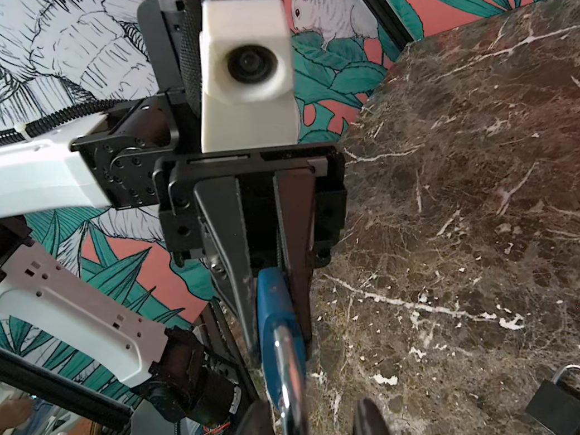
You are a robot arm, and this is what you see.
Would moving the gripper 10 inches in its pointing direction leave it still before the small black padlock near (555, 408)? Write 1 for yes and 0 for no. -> 0
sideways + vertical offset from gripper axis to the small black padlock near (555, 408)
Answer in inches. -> Right: 6.9 inches / down: 5.9 inches.
